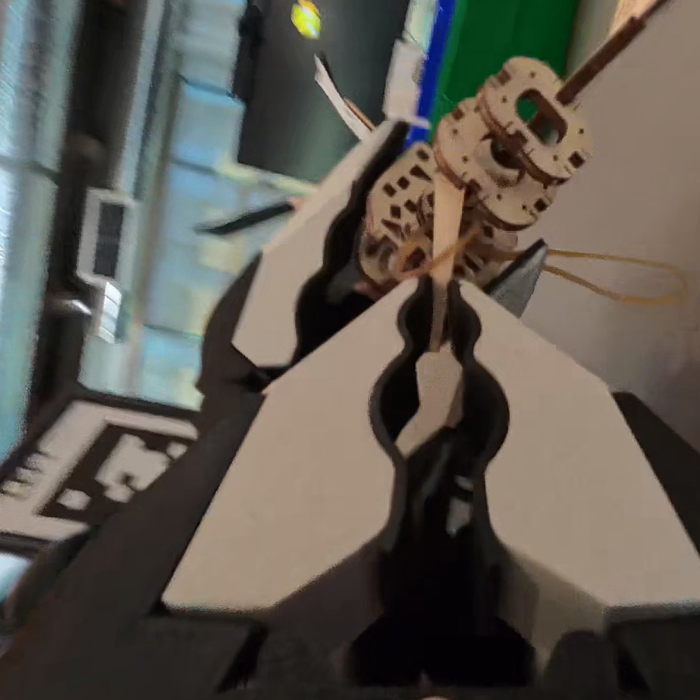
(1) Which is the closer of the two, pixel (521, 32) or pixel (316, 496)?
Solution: Pixel (316, 496).
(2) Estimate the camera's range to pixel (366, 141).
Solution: 17.1cm.
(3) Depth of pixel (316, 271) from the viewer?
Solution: 18.8cm.
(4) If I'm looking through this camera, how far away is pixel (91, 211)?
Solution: 469.0cm.
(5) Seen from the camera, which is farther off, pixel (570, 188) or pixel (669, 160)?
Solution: Pixel (570, 188).
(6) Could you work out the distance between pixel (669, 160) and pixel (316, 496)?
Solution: 26.6cm.
